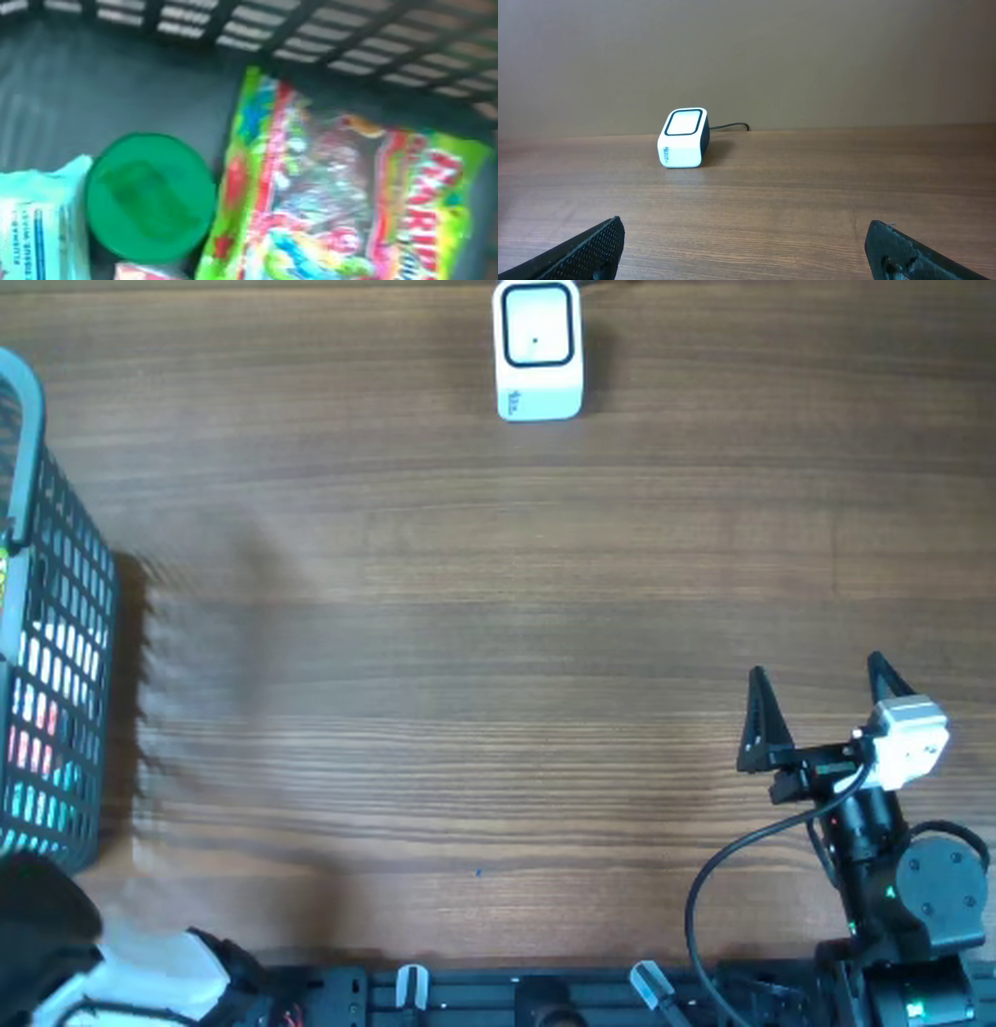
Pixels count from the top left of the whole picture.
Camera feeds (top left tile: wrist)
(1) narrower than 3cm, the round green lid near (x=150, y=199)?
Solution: no
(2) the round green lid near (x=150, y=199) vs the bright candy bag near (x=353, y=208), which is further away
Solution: The bright candy bag is more distant.
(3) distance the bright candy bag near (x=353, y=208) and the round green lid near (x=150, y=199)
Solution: roughly 130mm
